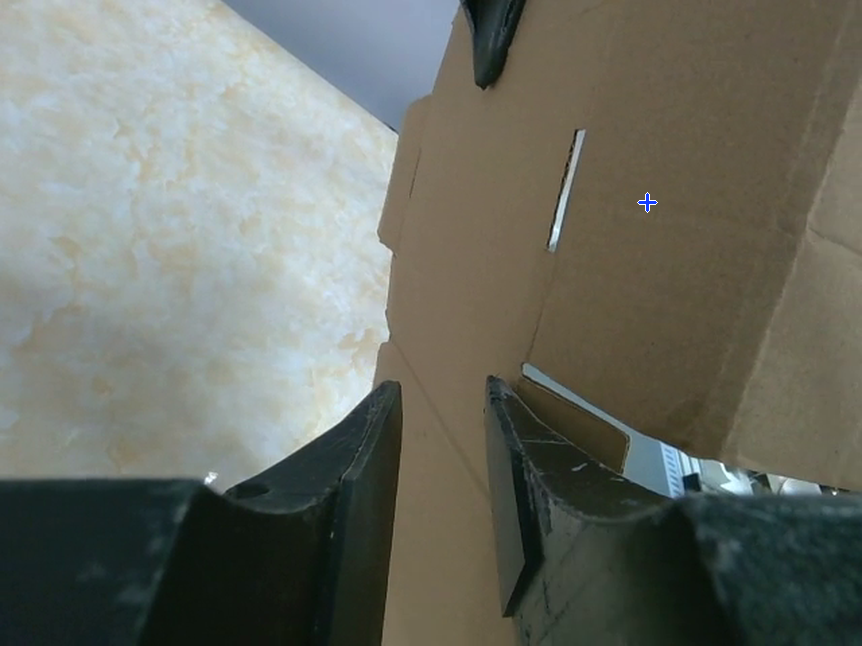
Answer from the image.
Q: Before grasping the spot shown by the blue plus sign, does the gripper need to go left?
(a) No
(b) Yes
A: a
